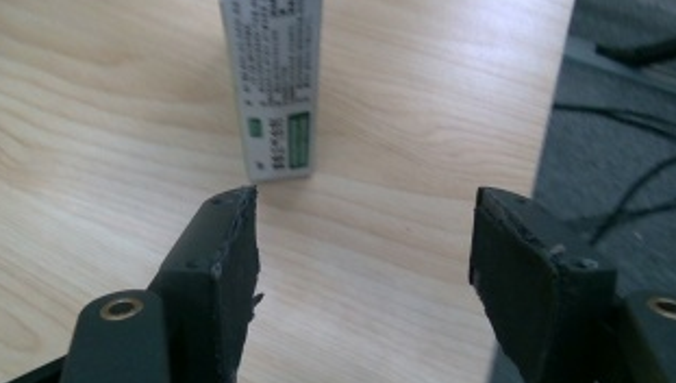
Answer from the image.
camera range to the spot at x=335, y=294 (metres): 0.183
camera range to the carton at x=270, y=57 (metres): 0.143
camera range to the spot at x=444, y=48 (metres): 0.259
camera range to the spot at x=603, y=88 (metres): 1.169
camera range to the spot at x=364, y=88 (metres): 0.239
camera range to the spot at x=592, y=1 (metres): 1.340
